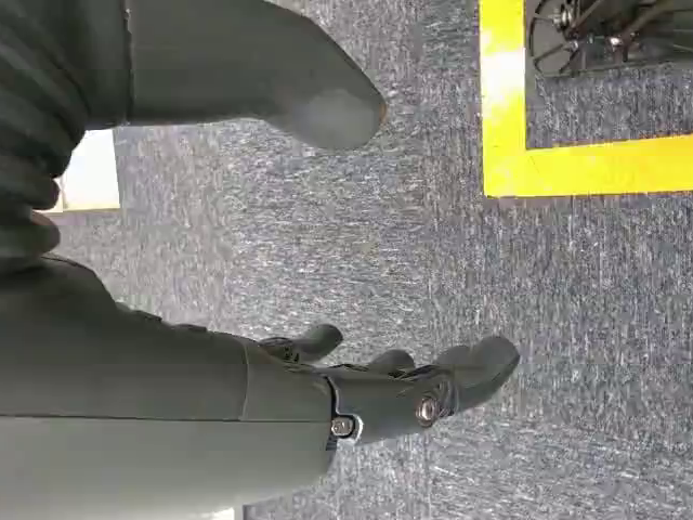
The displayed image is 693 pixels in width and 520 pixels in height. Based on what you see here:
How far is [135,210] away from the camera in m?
1.226

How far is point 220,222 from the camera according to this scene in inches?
40.14

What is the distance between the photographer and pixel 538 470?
639 mm

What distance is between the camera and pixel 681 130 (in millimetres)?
481

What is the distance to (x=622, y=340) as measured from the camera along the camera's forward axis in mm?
546

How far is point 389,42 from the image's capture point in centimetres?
70.6

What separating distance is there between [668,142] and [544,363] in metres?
0.312

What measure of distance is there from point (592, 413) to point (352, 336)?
1.320ft

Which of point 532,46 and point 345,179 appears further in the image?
point 345,179

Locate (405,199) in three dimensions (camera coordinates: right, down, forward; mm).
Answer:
(93, -93, 723)

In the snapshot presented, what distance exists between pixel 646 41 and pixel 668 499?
0.535 metres

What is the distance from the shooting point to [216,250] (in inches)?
41.05

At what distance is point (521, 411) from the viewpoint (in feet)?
2.113

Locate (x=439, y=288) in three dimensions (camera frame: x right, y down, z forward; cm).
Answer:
(14.2, 4.4, 70.6)

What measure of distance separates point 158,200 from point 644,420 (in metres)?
1.072

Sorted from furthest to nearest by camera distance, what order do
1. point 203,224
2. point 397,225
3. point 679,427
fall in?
point 203,224 > point 397,225 > point 679,427

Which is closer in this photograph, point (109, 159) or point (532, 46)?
point (532, 46)

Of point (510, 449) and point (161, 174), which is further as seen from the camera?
point (161, 174)

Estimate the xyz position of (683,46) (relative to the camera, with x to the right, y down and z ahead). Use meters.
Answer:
(0.347, -0.221, 0.450)

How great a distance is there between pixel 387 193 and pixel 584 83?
12.57 inches

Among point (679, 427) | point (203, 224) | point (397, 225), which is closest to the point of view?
point (679, 427)

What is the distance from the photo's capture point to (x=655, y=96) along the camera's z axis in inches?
19.40

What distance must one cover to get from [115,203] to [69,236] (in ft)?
1.009
